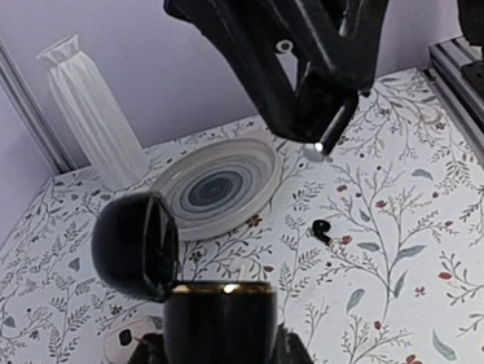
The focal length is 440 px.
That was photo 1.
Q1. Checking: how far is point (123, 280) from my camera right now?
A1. 3.1 inches

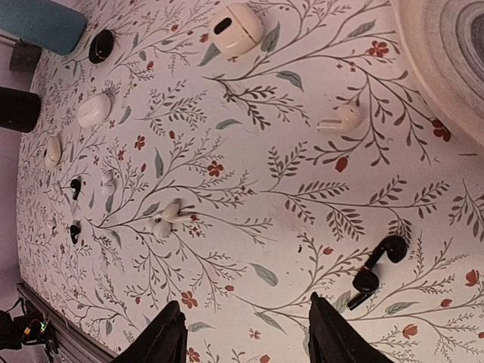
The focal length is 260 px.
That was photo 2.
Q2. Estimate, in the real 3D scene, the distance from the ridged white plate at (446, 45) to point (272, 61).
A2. 5.5 inches

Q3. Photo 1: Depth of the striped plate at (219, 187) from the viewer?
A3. 22.0 inches

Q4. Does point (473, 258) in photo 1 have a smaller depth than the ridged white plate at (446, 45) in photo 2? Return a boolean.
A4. false

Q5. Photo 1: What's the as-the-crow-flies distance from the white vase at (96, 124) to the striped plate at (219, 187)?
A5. 8.2 inches

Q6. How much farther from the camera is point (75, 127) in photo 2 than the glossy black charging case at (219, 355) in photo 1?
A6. 10.6 inches

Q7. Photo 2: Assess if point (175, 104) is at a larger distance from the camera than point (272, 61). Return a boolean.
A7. true

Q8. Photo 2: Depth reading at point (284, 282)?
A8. 7.1 inches

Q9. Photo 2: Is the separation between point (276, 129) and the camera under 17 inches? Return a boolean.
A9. true

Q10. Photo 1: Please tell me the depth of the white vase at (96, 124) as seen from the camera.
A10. 24.0 inches

